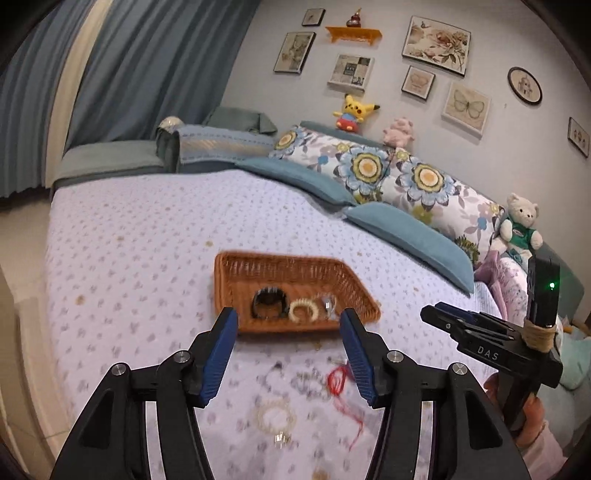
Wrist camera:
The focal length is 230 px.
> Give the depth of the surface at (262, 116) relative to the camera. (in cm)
168 centimetres
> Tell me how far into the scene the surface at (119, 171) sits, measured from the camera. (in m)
0.89 metres
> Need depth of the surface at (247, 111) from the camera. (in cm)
170 centimetres
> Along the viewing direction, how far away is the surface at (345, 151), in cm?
112 centimetres
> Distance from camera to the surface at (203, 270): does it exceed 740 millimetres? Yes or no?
no
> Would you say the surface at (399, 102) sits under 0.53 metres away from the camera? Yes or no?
no
